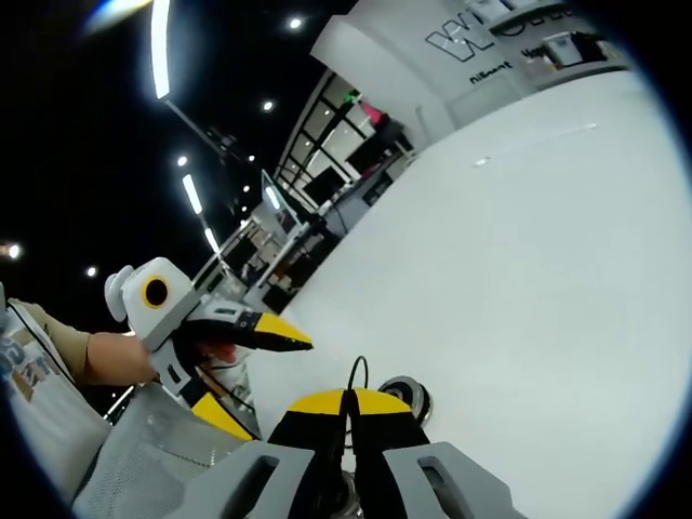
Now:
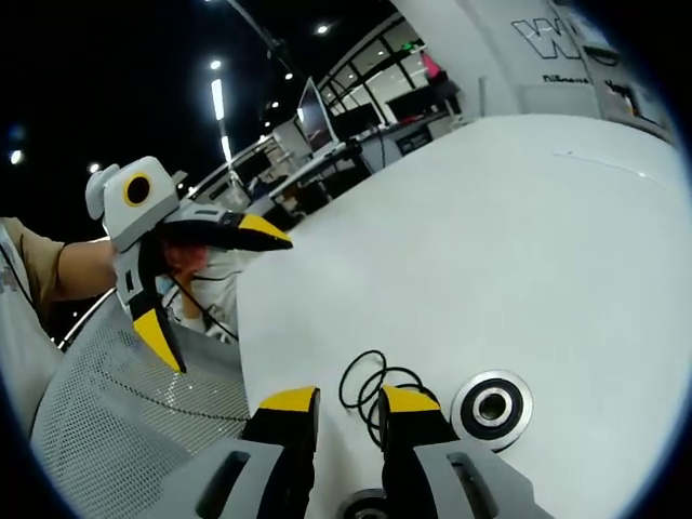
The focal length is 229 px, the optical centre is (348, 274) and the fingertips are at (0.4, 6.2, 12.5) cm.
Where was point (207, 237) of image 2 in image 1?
[228, 337]
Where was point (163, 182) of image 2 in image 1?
[179, 281]
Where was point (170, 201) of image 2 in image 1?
[189, 299]
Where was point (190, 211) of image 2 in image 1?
[210, 308]
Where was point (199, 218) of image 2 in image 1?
[218, 319]
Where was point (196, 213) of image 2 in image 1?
[215, 312]
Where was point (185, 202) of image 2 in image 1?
[205, 298]
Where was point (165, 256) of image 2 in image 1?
[199, 349]
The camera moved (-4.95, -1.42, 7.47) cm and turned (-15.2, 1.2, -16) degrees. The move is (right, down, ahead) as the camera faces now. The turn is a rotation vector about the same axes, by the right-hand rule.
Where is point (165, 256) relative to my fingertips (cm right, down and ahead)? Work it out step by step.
In image 1: (199, 349)
Lens distortion: too large to triangulate
Depth ≈ 17.3 cm
Right of the camera ≈ -18.1 cm
Down from the camera ≈ -1.8 cm
From the fingertips = (right, down, depth) - fingertips = (-18.1, -1.8, 17.3) - (0.4, 6.2, 12.5) = (-18.5, -8.0, 4.8) cm
Between the fingers? no
